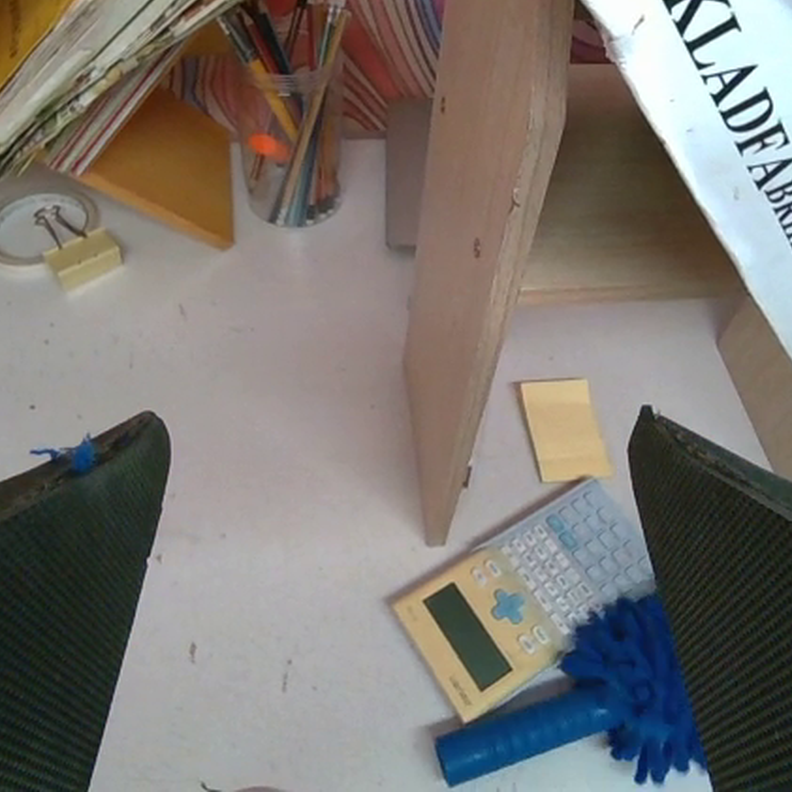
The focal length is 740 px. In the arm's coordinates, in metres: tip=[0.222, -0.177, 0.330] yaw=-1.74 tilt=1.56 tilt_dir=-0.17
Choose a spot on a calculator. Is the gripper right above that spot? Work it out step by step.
Calculator: at (491, 621)
Where the gripper would land: (358, 745)
Error right in the picture ~ 0.074 m
Error up in the picture ~ 0.063 m
Picture right, in the arm's axes = (cos(yaw), sin(yaw)) = (cos(-1.74), sin(-1.74)) = (-0.168, -0.986)
Picture up, in the arm's axes = (-sin(yaw), cos(yaw)) = (0.986, -0.168)
Move = error right * picture right + error up * picture up = 0.074 * (-0.168, -0.986) + 0.063 * (0.986, -0.168) = (0.050, -0.084) m
New position = tip + move = (0.222, -0.177) + (0.050, -0.084) = (0.272, -0.261) m
Distance to move = sqrt(0.050**2 + (-0.084)**2) = 0.098 m
Lined up (within 0.02 m)? 0.098 >= 0.02, so no
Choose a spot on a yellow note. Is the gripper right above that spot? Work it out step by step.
Yellow note: at (563, 426)
Where the gripper would land: (358, 745)
Error right in the picture ~ 0.137 m
Error up in the picture ~ 0.204 m
Picture right, in the arm's axes = (cos(yaw), sin(yaw)) = (cos(-1.74), sin(-1.74)) = (-0.168, -0.986)
Picture up, in the arm's axes = (-sin(yaw), cos(yaw)) = (0.986, -0.168)
Move = error right * picture right + error up * picture up = 0.137 * (-0.168, -0.986) + 0.204 * (0.986, -0.168) = (0.178, -0.169) m
New position = tip + move = (0.222, -0.177) + (0.178, -0.169) = (0.400, -0.346) m
Distance to move = sqrt(0.178**2 + (-0.169)**2) = 0.245 m
Lined up (within 0.02 m)? 0.245 >= 0.02, so no
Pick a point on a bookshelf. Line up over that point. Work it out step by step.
Bookshelf: at (533, 157)
Where the gripper would land: (358, 745)
Error right in the picture ~ 0.041 m
Error up in the picture ~ 0.105 m
Picture right, in the arm's axes = (cos(yaw), sin(yaw)) = (cos(-1.74), sin(-1.74)) = (-0.168, -0.986)
Picture up, in the arm's axes = (-sin(yaw), cos(yaw)) = (0.986, -0.168)
Move = error right * picture right + error up * picture up = 0.041 * (-0.168, -0.986) + 0.105 * (0.986, -0.168) = (0.097, -0.058) m
New position = tip + move = (0.222, -0.177) + (0.097, -0.058) = (0.319, -0.235) m
Distance to move = sqrt(0.097**2 + (-0.058)**2) = 0.113 m
Lined up before the move (within 0.02 m)? 0.113 >= 0.02, so no
